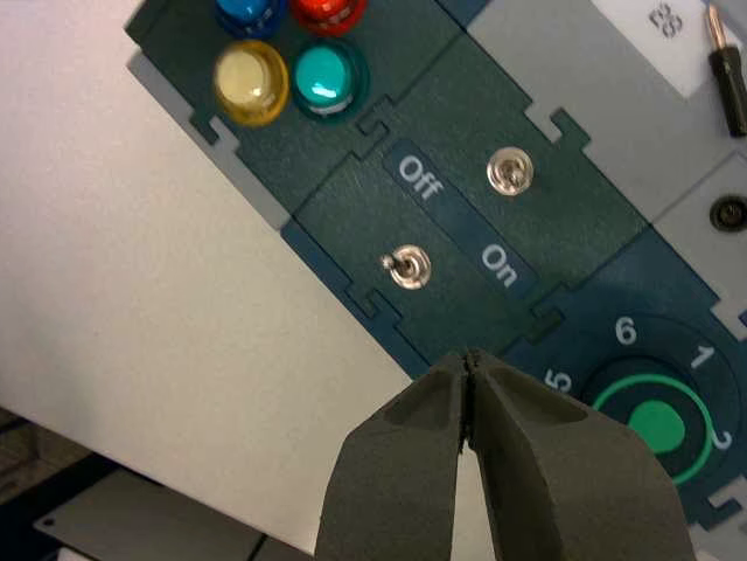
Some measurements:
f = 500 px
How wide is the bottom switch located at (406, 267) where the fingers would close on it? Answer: Best guess: 0.7 inches.
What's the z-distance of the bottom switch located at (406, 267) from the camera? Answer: Around 7.9 inches.
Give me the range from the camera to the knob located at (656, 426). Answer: Approximately 6.7 inches.
